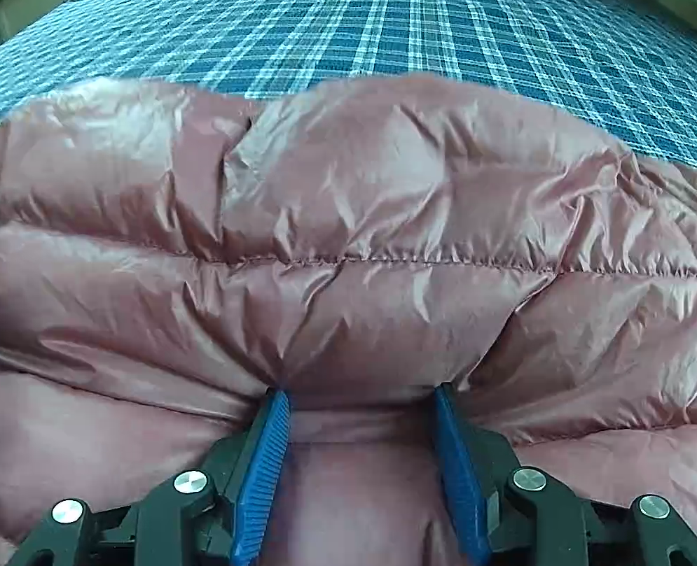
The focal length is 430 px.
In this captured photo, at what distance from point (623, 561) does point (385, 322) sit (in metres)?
0.08

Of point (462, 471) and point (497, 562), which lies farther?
point (462, 471)

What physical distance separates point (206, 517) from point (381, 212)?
0.309ft

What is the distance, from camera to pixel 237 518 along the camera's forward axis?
2.71 inches

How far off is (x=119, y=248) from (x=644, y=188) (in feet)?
0.66

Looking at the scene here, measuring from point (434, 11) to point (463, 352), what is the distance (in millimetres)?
416

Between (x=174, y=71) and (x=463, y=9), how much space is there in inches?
12.30

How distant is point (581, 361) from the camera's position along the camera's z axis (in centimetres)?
11.4

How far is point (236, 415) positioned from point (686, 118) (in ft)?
1.35

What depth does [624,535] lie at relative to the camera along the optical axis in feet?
0.19

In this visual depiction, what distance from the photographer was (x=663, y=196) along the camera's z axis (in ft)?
0.49

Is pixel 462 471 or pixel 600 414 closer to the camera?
pixel 462 471

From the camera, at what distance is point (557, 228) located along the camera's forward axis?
130 millimetres

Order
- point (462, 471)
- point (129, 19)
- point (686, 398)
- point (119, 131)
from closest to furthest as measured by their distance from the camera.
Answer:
point (462, 471), point (686, 398), point (119, 131), point (129, 19)

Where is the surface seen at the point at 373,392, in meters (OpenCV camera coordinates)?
(0.007, 0.030, 0.117)

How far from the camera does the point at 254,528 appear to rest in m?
0.07

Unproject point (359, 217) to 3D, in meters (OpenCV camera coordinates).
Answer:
(0.003, -0.019, 0.126)

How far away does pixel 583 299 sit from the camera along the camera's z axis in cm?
11.9

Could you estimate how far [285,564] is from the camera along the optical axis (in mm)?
89

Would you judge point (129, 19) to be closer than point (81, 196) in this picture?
No

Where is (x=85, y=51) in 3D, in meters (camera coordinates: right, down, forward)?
(-0.304, -0.267, 0.376)

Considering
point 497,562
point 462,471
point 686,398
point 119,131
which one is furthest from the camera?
point 119,131

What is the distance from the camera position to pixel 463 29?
1.160 ft
